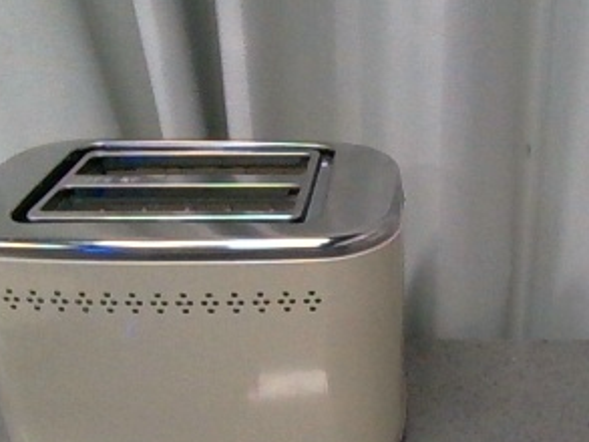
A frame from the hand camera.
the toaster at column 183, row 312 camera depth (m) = 0.43
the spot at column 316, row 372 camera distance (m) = 0.44
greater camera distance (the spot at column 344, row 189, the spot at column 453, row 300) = spot at column 453, row 300
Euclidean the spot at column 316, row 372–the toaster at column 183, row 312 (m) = 0.08
